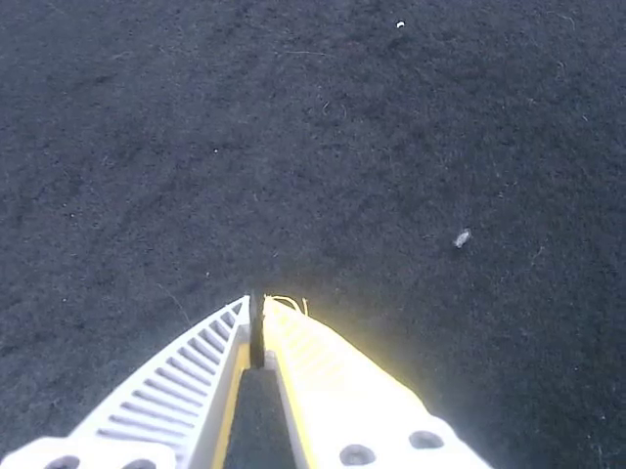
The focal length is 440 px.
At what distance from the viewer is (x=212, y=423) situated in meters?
0.09

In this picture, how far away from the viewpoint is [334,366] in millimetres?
99

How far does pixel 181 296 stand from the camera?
164mm

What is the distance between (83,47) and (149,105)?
4.5 centimetres

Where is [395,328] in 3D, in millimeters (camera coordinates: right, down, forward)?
(35, 37, 164)

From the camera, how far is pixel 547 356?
6.40 inches

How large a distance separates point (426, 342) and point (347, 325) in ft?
0.10

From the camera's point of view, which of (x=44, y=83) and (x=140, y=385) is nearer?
(x=140, y=385)

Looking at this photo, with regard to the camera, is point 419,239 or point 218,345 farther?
point 419,239

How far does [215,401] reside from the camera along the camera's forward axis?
9.1 centimetres

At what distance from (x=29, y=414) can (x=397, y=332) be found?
0.13 meters

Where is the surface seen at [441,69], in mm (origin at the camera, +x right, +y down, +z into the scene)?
(65, -74, 208)

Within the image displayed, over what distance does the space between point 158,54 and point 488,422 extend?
0.662ft

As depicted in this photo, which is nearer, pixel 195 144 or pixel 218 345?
pixel 218 345

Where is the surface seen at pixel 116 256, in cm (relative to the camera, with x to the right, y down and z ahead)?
(-7.0, 1.0, 16.8)

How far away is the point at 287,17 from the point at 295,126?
0.06 metres

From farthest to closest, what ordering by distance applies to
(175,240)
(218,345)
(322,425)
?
(175,240) → (218,345) → (322,425)

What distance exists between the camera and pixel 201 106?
0.639ft

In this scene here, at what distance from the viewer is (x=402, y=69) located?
0.680 ft

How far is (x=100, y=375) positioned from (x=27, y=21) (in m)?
0.17

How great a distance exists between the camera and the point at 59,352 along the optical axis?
155 mm

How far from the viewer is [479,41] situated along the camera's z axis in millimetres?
215

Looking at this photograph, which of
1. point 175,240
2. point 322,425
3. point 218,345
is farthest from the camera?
point 175,240
